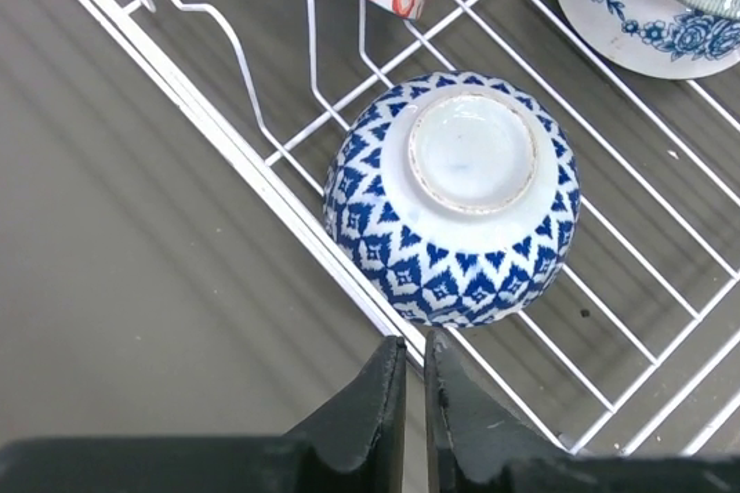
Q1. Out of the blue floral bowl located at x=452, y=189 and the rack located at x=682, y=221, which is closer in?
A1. the blue floral bowl

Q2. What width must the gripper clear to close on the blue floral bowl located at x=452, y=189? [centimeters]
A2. 10 centimetres

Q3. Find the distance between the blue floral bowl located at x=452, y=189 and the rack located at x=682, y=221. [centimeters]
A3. 15 centimetres

